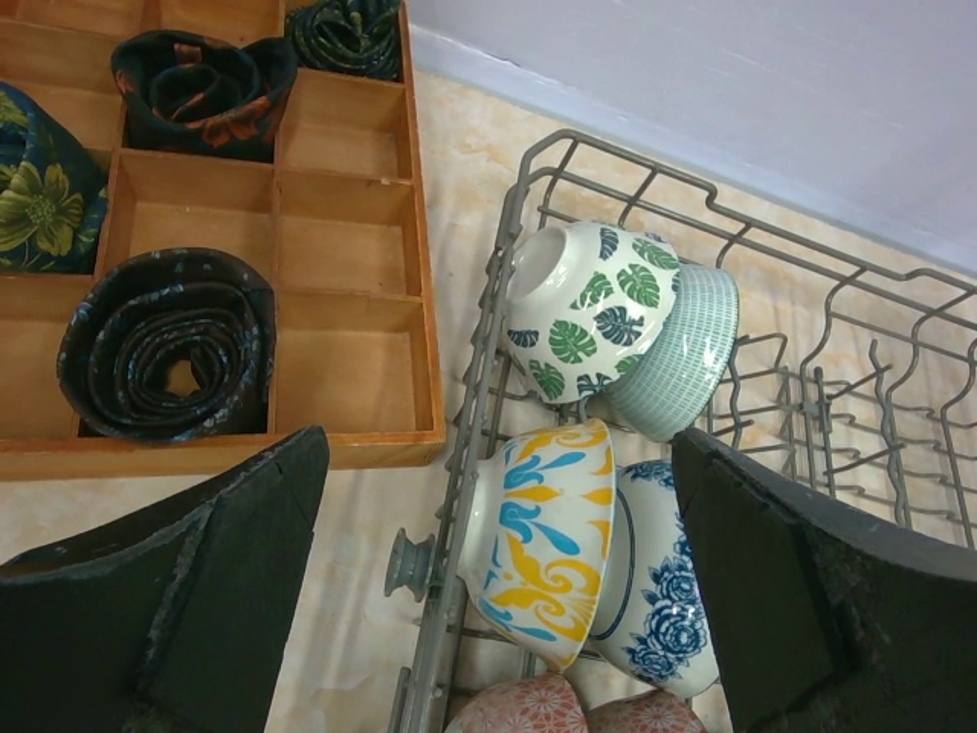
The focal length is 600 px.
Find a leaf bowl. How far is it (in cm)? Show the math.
Pixel: (591, 286)
Edges: (580, 398), (598, 223)
Span in the image = √((598 - 580)² + (398 - 223)²) = 176 px
Actual span ≈ 9.6 cm
Distance = focal length × actual span / span in the image = 600 × 9.6 / 176 = 32.7 cm
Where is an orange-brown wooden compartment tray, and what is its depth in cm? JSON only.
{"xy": [327, 220], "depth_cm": 39.6}
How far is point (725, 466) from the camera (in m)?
0.113
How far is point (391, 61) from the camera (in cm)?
41.6
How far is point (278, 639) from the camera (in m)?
0.122
